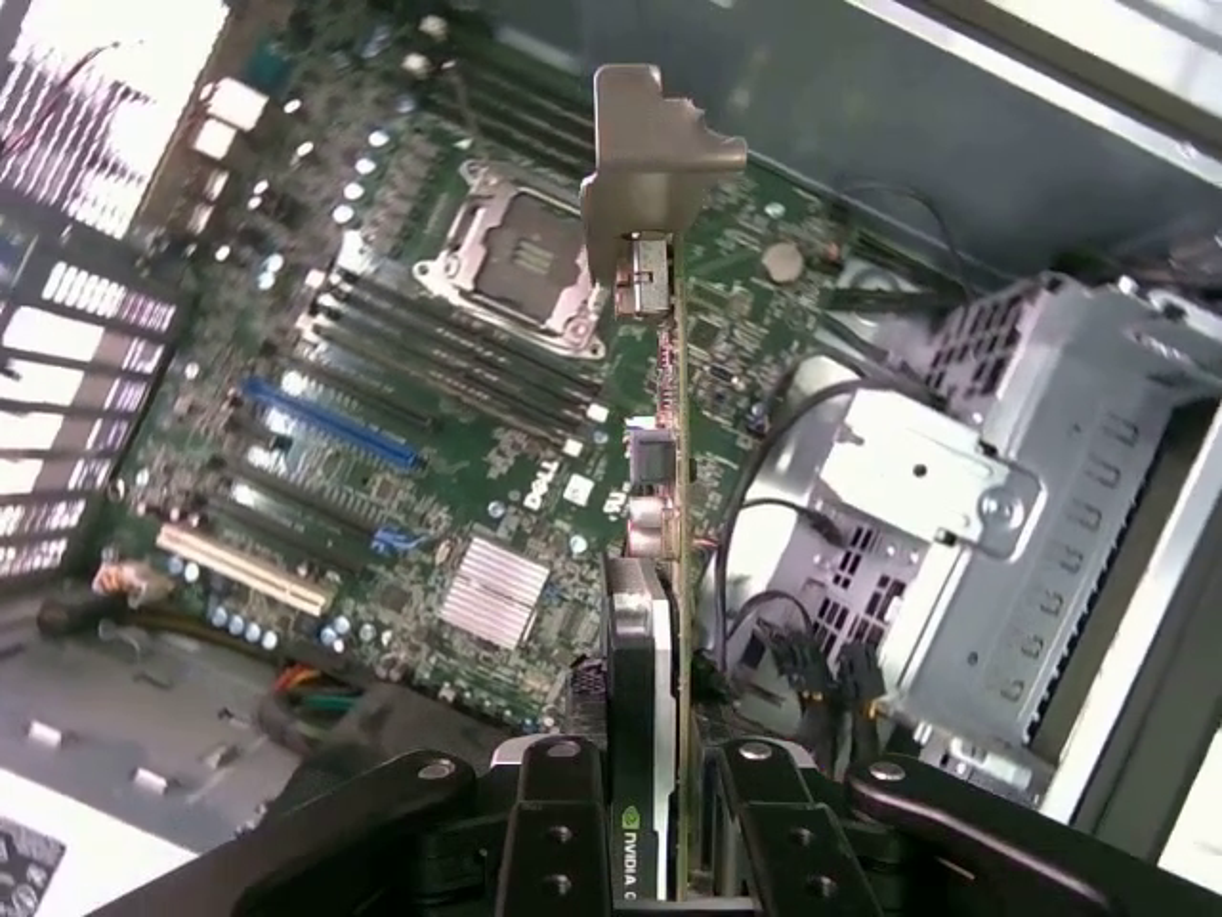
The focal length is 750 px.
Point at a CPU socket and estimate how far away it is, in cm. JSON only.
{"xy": [510, 262], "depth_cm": 37.2}
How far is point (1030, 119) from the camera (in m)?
0.261
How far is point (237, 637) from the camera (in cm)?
36.8
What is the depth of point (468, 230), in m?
0.371
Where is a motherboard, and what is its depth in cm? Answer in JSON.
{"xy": [375, 469], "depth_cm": 37.3}
